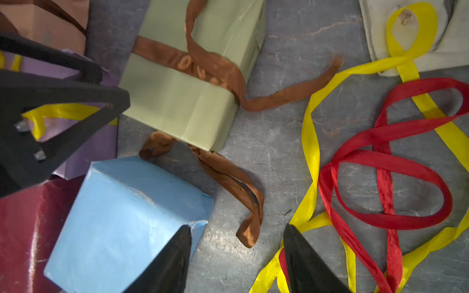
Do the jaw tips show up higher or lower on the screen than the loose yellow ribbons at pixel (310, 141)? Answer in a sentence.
The jaw tips are lower in the picture.
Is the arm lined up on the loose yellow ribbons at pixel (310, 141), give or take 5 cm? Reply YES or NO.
NO
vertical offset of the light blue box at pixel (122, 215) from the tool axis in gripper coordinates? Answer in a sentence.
In the gripper frame, the vertical correction needed to align with the light blue box at pixel (122, 215) is 5.1 cm down.
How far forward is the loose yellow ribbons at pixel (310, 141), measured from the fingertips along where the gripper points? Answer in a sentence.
The approach depth from the fingertips to the loose yellow ribbons at pixel (310, 141) is about 13.3 cm.
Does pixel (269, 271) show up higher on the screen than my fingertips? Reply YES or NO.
NO.
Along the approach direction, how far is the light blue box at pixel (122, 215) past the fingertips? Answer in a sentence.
In the pointing direction, the distance still to close between the jaws and the light blue box at pixel (122, 215) is 5.6 cm.
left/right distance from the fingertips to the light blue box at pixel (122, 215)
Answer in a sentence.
The left-right offset of the light blue box at pixel (122, 215) with respect to the end effector is 11.8 cm to the left.
